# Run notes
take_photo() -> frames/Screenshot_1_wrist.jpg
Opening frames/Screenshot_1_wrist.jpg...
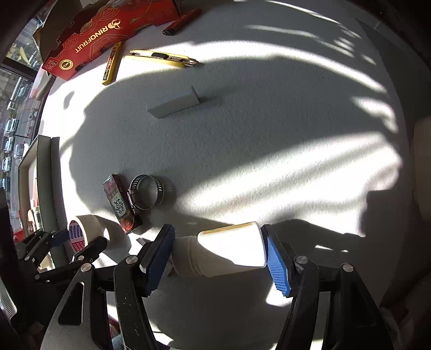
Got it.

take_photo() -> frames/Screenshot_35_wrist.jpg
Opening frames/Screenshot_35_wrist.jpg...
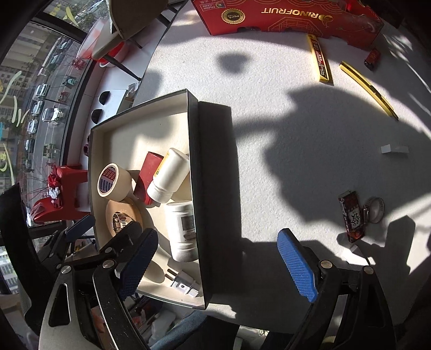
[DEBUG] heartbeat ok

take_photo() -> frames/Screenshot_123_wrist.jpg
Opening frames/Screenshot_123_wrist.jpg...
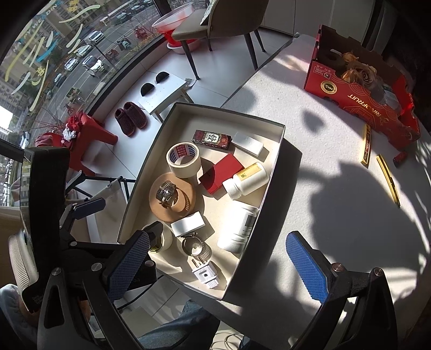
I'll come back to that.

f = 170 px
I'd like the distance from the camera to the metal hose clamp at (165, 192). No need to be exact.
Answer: 26 cm
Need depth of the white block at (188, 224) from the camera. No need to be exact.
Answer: 24 cm
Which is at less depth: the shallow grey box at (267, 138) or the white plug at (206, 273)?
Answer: the white plug
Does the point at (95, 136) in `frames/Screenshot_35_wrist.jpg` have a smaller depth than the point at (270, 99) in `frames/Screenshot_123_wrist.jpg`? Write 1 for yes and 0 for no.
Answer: 1
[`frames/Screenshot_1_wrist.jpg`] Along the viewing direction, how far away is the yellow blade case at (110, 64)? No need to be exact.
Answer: 17 cm
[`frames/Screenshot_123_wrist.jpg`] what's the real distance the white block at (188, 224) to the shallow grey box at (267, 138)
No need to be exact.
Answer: 19 cm
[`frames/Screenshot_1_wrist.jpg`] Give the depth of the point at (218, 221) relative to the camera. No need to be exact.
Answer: 15 cm
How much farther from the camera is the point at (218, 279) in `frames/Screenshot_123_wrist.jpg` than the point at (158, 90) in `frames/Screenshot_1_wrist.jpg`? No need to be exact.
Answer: 6 cm
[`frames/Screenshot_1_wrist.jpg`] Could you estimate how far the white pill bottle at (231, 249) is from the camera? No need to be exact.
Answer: 10 cm
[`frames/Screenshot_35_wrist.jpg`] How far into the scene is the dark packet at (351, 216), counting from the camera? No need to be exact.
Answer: 15 cm
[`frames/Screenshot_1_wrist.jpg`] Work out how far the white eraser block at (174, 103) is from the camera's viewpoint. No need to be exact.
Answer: 15 cm
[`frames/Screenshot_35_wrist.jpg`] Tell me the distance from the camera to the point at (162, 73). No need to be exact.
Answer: 22 cm
